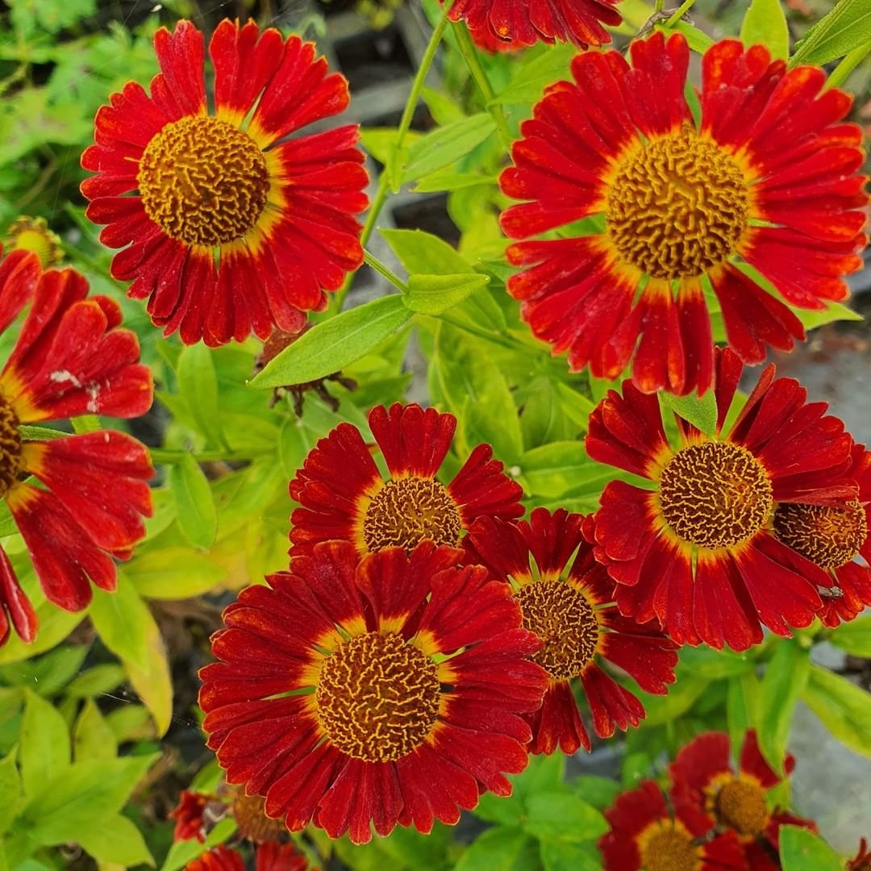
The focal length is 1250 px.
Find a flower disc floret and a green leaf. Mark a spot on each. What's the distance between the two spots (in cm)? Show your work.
Flower disc floret: at (677, 206), depth ≈ 17.4 cm
Green leaf: at (335, 342), depth ≈ 19.3 cm
Gap across the image ≈ 5.2 cm
Depth gap = 19.3 - 17.4 = 1.9 cm
Straight-line distance = √(gap across the image² + depth gap²) = √(5.2² + 1.9²) = 5.5 cm
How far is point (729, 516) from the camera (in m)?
0.193
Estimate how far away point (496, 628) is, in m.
0.178
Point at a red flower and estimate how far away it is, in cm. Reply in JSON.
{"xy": [372, 690], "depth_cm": 18.8}
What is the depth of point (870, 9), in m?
0.185
